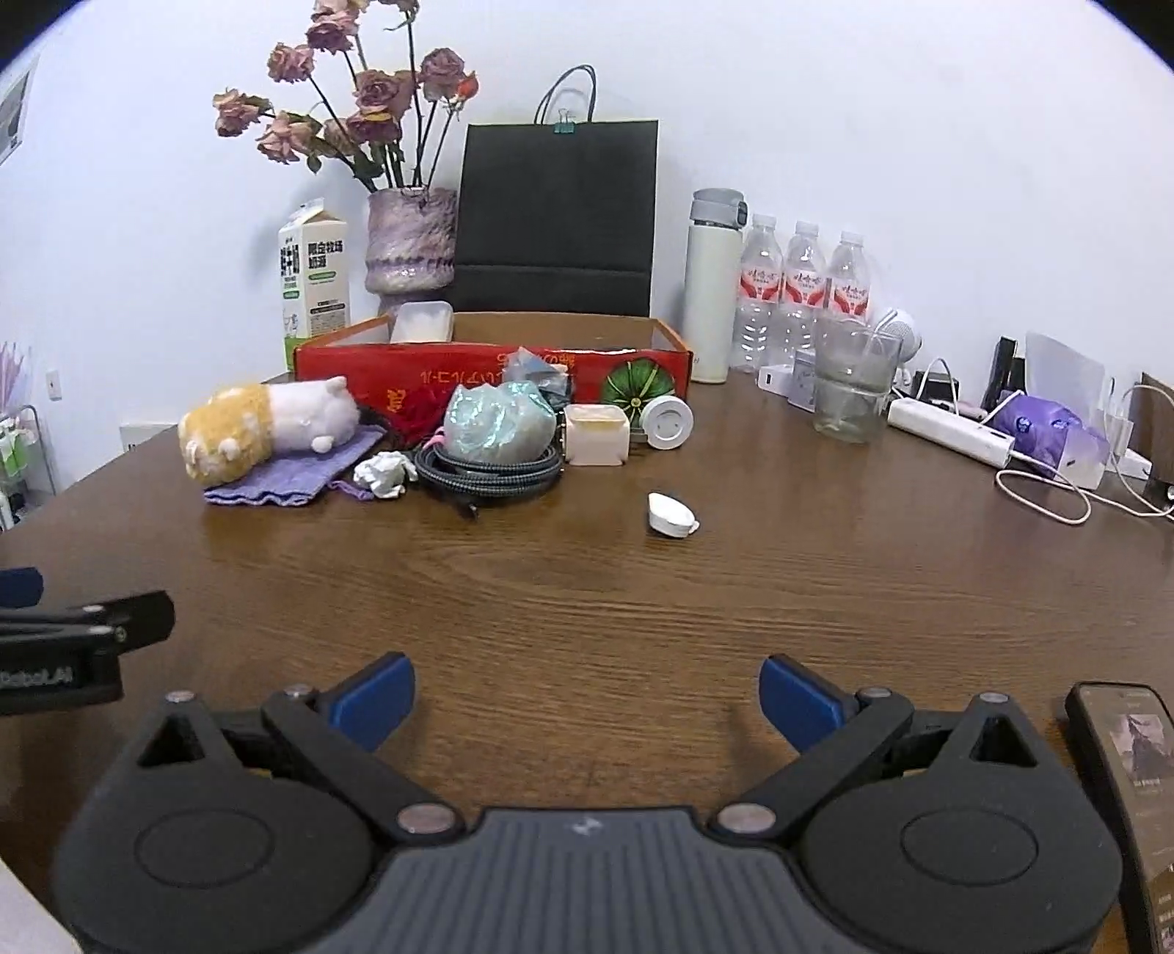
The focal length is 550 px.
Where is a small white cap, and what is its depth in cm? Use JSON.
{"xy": [670, 514], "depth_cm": 28.2}
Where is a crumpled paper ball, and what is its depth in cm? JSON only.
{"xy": [382, 473], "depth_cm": 29.2}
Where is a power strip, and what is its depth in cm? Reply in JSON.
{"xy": [950, 434], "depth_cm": 47.3}
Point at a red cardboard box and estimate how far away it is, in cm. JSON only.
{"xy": [412, 370], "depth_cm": 39.5}
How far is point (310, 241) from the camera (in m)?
0.536
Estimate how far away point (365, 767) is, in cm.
6.5
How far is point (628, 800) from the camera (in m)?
0.146
